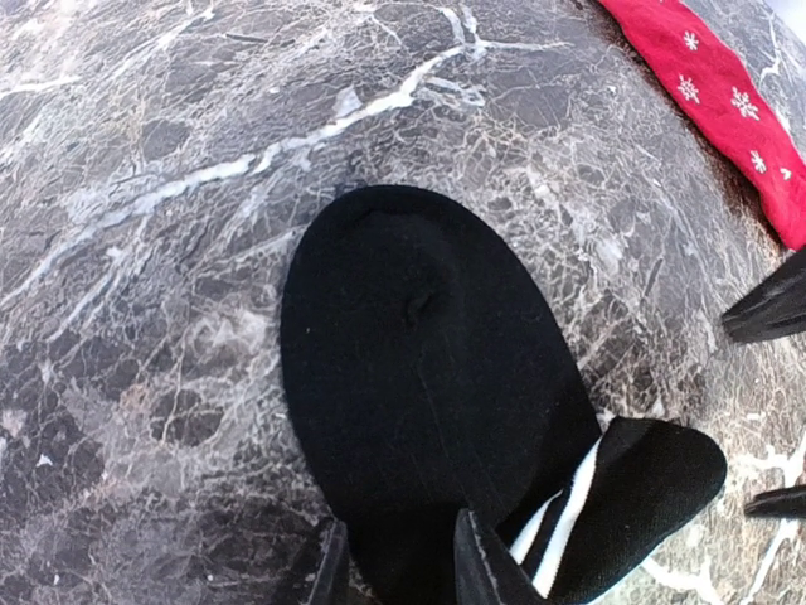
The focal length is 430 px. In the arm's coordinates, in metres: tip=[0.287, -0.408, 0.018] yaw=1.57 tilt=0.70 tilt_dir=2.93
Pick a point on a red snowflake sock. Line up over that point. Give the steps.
Red snowflake sock: at (700, 72)
Going straight down, the gripper lands at: (399, 528)
Gap right in the picture: about 0.153 m
Gap up in the picture: about 0.175 m
Picture right, in the arm's axes = (cos(yaw), sin(yaw)) = (cos(1.57), sin(1.57)) = (0.001, 1.000)
Picture up, in the arm's axes = (-sin(yaw), cos(yaw)) = (-1.000, 0.001)
Move = gap right * picture right + gap up * picture up = 0.153 * (0.001, 1.000) + 0.175 * (-1.000, 0.001) = (-0.175, 0.153) m
Target = tip + move = (0.287, -0.408) + (-0.175, 0.153) = (0.112, -0.255) m
Length of the move = sqrt((-0.175)^2 + 0.153^2) = 0.232 m
Lined up already (within 0.02 m)? 0.232 >= 0.02, so no
